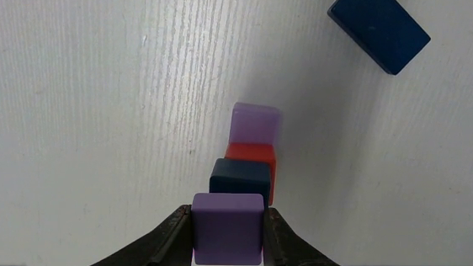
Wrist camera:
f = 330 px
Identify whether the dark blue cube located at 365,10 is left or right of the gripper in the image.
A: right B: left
A
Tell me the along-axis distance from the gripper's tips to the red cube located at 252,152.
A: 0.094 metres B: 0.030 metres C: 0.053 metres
C
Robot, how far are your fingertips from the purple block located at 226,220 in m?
0.013 metres
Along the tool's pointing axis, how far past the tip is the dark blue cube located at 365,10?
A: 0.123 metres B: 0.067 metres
A
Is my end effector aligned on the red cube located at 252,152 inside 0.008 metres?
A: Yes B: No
B
